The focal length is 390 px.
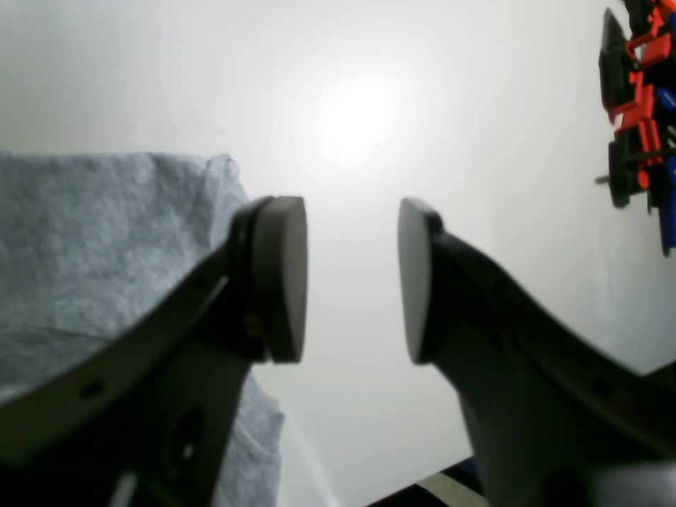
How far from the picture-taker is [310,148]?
0.284m

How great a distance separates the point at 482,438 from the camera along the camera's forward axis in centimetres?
7.9

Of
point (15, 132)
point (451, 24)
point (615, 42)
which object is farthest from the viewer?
point (615, 42)

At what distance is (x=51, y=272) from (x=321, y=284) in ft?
0.520

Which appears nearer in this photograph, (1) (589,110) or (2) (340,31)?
(2) (340,31)

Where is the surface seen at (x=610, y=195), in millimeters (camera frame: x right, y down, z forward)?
(337, -72, 464)

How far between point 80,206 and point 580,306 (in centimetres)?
45.4

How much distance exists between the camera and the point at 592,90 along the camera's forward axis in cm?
47.4

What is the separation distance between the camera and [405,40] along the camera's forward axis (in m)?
0.340

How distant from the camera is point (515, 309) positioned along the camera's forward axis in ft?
0.227

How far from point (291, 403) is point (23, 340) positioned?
0.512 ft

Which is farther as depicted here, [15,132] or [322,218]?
[322,218]

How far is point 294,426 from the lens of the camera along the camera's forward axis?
0.258 meters

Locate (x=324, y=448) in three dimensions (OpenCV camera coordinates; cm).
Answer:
(-0.9, 13.4, 26.5)

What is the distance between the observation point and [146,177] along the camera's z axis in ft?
0.568

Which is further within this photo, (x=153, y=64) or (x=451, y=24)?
(x=451, y=24)

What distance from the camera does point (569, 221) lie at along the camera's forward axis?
1.371 feet

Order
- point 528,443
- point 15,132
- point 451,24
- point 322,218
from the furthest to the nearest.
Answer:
point 451,24
point 322,218
point 15,132
point 528,443

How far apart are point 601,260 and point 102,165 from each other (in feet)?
1.614

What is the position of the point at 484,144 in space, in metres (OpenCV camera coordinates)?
(0.143, -0.106, 0.370)

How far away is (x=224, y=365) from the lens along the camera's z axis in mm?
85

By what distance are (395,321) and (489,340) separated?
0.768ft

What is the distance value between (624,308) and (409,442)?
337 millimetres
